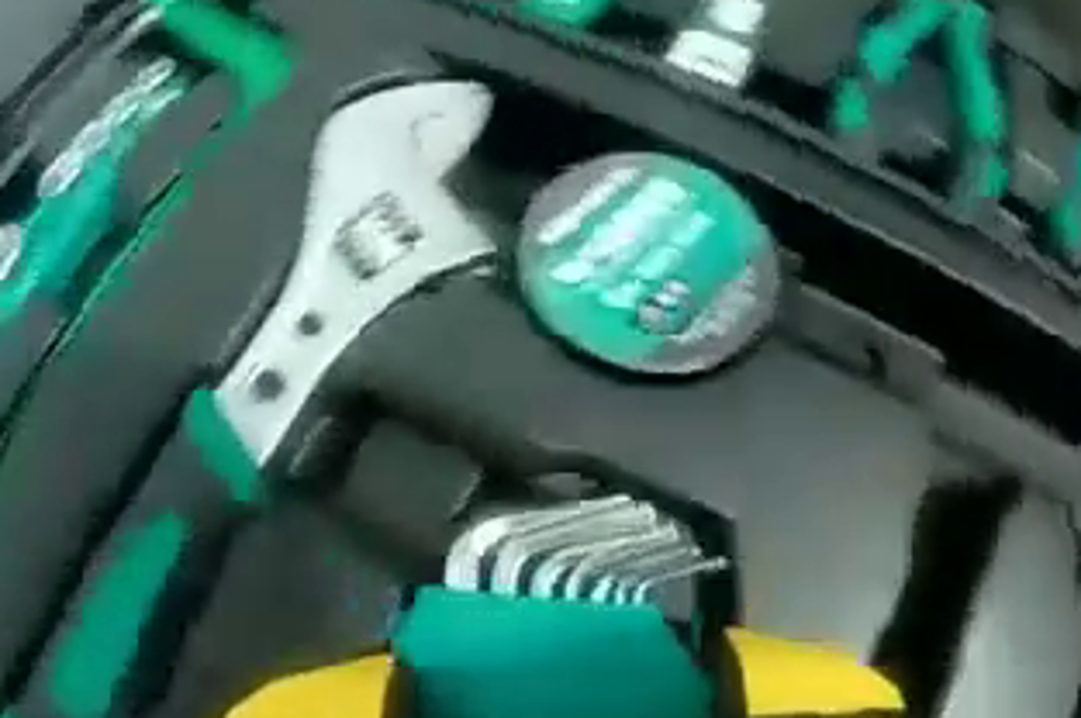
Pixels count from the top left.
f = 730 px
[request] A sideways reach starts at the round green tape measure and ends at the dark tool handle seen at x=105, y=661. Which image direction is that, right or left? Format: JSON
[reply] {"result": "left"}
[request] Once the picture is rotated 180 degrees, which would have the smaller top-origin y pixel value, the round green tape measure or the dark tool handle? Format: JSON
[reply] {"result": "the dark tool handle"}
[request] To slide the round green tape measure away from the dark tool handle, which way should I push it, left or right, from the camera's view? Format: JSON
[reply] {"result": "right"}
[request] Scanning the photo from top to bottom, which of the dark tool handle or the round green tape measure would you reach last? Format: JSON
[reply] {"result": "the dark tool handle"}
